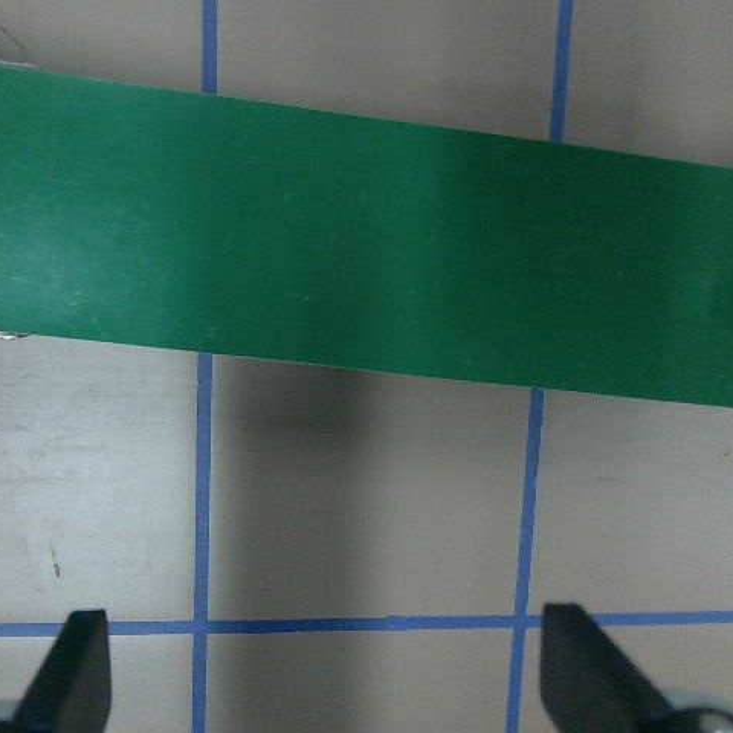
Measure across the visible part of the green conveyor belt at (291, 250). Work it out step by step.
Physical span ≈ 14.9 cm
Edges: (280, 359), (306, 110)
Span in the image = √((306 − 280)² + (359 − 110)²) = 250 px
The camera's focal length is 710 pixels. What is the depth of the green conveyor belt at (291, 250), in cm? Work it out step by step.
Distance from the camera = focal length × physical span / span in the image = 710 × 14.9 / 250 = 42.3 cm
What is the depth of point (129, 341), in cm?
42.1
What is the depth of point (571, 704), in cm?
13.1
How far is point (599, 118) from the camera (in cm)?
49.5
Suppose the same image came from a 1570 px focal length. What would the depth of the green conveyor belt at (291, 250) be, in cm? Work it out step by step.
Distance from the camera = focal length × physical span / span in the image = 1570 × 14.9 / 250 = 93.6 cm
